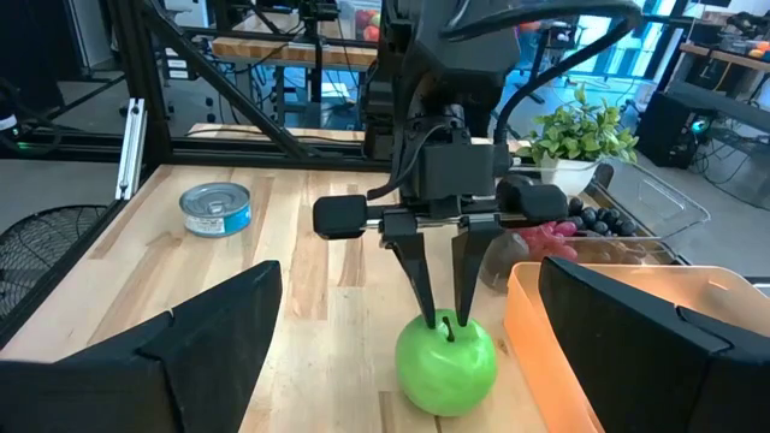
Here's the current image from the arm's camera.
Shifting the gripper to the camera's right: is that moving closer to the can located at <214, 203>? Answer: no
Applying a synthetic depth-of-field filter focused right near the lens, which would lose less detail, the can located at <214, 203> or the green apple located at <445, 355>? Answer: the green apple
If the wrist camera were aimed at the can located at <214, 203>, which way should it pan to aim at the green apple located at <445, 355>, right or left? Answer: right
